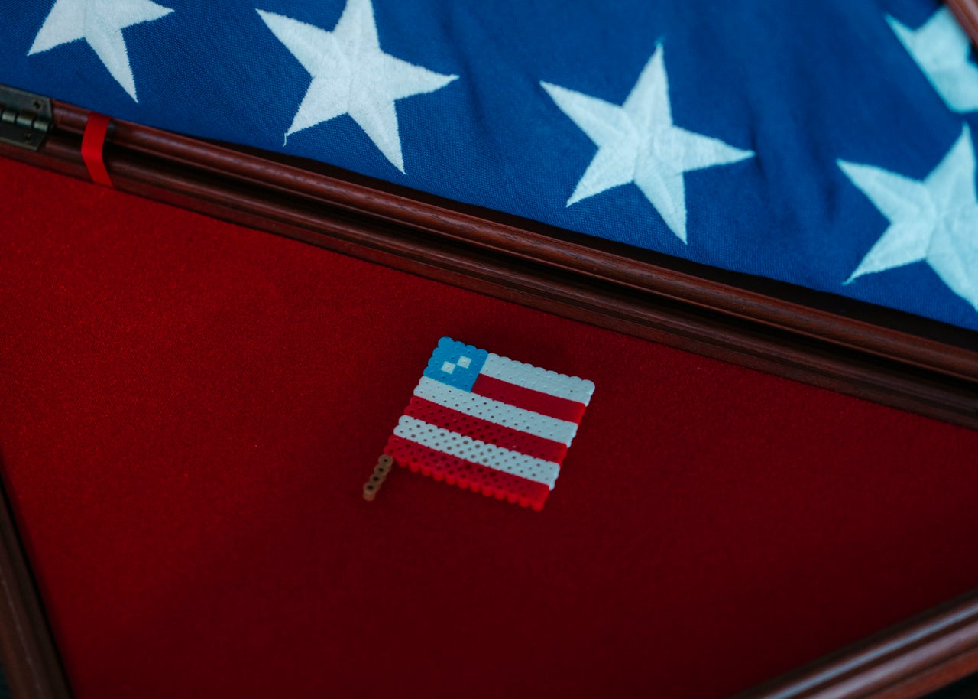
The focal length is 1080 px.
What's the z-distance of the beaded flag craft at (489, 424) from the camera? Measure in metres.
0.443 m.
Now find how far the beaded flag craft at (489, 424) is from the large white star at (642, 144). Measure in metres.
0.127 m.
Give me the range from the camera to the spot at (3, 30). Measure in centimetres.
45.8 cm.
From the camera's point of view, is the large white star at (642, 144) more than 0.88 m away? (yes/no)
No.
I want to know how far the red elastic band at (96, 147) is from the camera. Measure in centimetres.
47.6 cm.
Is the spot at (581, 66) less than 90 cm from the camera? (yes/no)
Yes.
